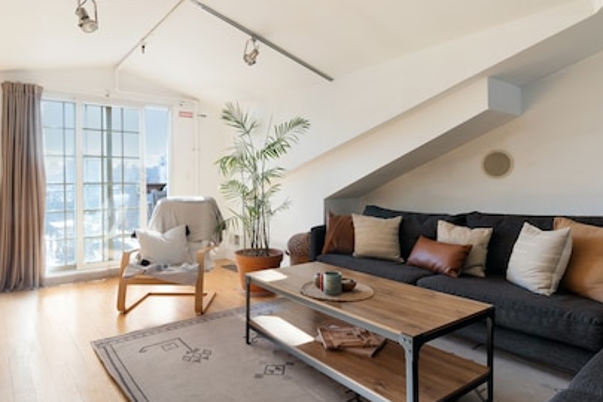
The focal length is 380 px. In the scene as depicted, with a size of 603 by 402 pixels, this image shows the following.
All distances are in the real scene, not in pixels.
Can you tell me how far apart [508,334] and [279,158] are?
2.72m

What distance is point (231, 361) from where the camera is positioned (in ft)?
7.38

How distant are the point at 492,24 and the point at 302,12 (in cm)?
123

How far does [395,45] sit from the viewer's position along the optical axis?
2.97 meters

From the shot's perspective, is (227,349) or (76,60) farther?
(76,60)

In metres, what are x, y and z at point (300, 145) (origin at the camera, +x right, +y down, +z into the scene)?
(-0.04, -0.59, 4.07)

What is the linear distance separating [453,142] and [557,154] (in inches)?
29.5

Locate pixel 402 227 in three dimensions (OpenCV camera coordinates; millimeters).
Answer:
(886, 237, 3583)

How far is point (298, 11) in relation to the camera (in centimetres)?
275

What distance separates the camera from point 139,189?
4488 mm

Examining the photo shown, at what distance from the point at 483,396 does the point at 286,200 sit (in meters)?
2.87

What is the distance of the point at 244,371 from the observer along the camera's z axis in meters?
2.14

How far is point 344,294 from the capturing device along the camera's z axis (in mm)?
2184

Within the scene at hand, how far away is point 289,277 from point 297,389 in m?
0.70

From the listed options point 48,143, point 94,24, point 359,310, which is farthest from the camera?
point 48,143

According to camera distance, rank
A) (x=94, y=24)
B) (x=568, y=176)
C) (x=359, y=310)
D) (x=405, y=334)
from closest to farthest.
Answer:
1. (x=405, y=334)
2. (x=359, y=310)
3. (x=94, y=24)
4. (x=568, y=176)

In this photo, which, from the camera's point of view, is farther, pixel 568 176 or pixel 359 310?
pixel 568 176

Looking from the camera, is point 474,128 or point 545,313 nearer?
point 545,313

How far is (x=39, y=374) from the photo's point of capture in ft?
6.66

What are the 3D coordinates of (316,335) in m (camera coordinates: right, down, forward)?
(0.07, 0.79, 2.28)

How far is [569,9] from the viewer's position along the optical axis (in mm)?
2363

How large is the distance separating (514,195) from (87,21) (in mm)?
3521

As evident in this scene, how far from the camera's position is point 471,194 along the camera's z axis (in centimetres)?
370
